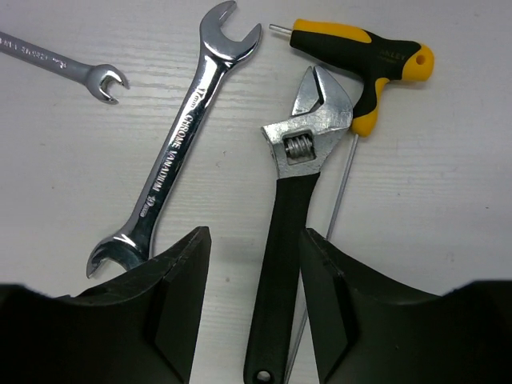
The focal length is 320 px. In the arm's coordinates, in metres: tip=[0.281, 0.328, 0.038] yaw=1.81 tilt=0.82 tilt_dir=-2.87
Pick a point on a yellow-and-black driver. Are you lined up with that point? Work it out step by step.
Yellow-and-black driver: pixel (360, 52)
Going straight down, the gripper lands at: (256, 225)
Error right in the picture ≈ 0.055 m
Error up in the picture ≈ 0.092 m
Picture right, in the arm's axes = (cos(yaw), sin(yaw)) = (cos(1.81), sin(1.81)) = (-0.237, 0.972)
Picture up, in the arm's axes = (-sin(yaw), cos(yaw)) = (-0.972, -0.237)
Move = error right × picture right + error up × picture up = 0.055 × (-0.237, 0.972) + 0.092 × (-0.972, -0.237) = (-0.102, 0.032) m
Target = tip + move = (0.281, 0.328) + (-0.102, 0.032) = (0.179, 0.360) m
Length of the move = √((-0.102)² + 0.032²) = 0.107 m
Lined up (within 0.02 m)? 0.107 ≥ 0.02, so no
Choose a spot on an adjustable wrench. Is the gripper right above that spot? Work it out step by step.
Adjustable wrench: pixel (286, 240)
Going straight down, the gripper lands at: (256, 225)
Error right in the picture ≈ 0.017 m
Error up in the picture ≈ -0.007 m
Picture right, in the arm's axes = (cos(yaw), sin(yaw)) = (cos(1.81), sin(1.81)) = (-0.237, 0.972)
Picture up, in the arm's axes = (-sin(yaw), cos(yaw)) = (-0.972, -0.237)
Move = error right × picture right + error up × picture up = 0.017 × (-0.237, 0.972) + (-0.007) × (-0.972, -0.237) = (0.003, 0.018) m
Target = tip + move = (0.281, 0.328) + (0.003, 0.018) = (0.284, 0.346) m
Length of the move = √(0.003² + 0.018²) = 0.018 m
Lined up (within 0.02 m)? 0.018 < 0.02, so yes
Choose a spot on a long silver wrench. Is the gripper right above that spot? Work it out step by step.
Long silver wrench: pixel (180, 136)
Going straight down, the gripper lands at: (256, 225)
Error right in the picture ≈ -0.042 m
Error up in the picture ≈ 0.051 m
Picture right, in the arm's axes = (cos(yaw), sin(yaw)) = (cos(1.81), sin(1.81)) = (-0.237, 0.972)
Picture up, in the arm's axes = (-sin(yaw), cos(yaw)) = (-0.972, -0.237)
Move = error right × picture right + error up × picture up = -0.042 × (-0.237, 0.972) + 0.051 × (-0.972, -0.237) = (-0.040, -0.053) m
Target = tip + move = (0.281, 0.328) + (-0.040, -0.053) = (0.241, 0.275) m
Length of the move = √((-0.040)² + (-0.053)²) = 0.066 m
Lined up (within 0.02 m)? 0.066 ≥ 0.02, so no
